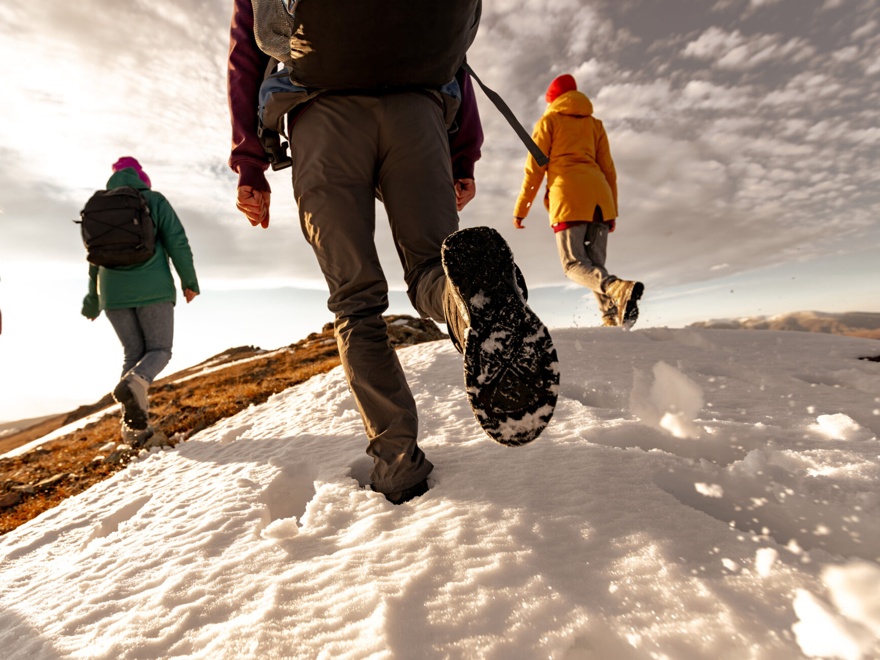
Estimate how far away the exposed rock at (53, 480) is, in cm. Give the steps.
Edges: (34, 487), (68, 473)
Real size ~ 31.3 cm
Size in pixels = sqrt((68 - 34)**2 + (487 - 473)**2) = 37 px
Focal length ~ 410 px
Depth = focal length * real size / size in pixels = 410 * 31.3 / 37 = 346.8 cm
